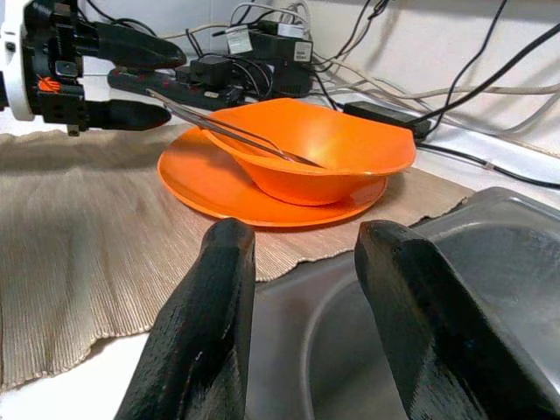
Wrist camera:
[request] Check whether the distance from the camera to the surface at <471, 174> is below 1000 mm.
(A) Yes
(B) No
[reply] A
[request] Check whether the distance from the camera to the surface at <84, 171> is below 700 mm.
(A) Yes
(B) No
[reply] A
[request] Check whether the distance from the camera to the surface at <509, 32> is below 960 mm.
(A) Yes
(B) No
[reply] A
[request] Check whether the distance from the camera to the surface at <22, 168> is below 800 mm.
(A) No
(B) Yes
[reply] B
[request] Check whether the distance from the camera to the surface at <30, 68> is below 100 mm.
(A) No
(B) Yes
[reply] A
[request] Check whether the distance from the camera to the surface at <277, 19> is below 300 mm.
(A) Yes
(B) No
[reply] B
